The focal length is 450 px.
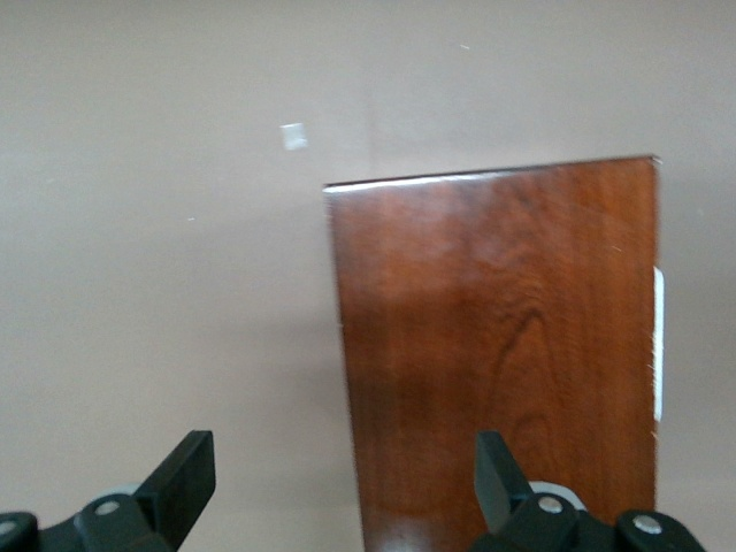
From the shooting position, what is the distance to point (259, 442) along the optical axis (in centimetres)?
60.5

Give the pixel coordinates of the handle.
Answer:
[658, 343]

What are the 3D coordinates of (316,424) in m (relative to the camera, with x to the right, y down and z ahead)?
(-0.074, 0.194, 0.599)

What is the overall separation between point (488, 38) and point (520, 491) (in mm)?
539

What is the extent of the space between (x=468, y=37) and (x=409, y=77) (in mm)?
82

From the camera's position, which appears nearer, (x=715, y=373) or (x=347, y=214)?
(x=347, y=214)

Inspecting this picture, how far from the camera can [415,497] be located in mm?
384

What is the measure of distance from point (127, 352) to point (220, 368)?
0.127 meters

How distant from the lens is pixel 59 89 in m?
0.541

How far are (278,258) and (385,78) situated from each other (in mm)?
254

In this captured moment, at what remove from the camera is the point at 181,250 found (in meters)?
0.568

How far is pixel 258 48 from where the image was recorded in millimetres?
529

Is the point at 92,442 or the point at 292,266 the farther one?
the point at 92,442

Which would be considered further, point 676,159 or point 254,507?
point 254,507

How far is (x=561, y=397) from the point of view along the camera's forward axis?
368mm

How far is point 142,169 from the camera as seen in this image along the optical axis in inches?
21.80

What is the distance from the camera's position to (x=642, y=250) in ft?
1.142

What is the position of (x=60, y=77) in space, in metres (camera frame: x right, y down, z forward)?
(-0.379, -0.248, 0.539)
